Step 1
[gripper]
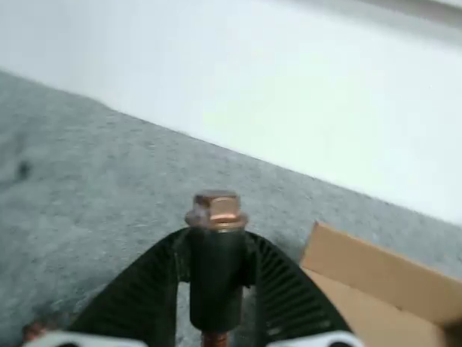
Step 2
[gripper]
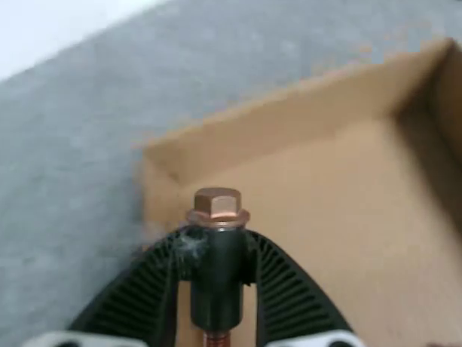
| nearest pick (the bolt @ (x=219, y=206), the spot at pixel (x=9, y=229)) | the bolt @ (x=219, y=206) |
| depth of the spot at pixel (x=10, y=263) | 22.6 centimetres |
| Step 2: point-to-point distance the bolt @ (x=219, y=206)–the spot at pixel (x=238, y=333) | 8.7 centimetres |
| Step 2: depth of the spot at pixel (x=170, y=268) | 10.0 centimetres |
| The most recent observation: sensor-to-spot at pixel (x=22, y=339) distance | 20.0 centimetres |
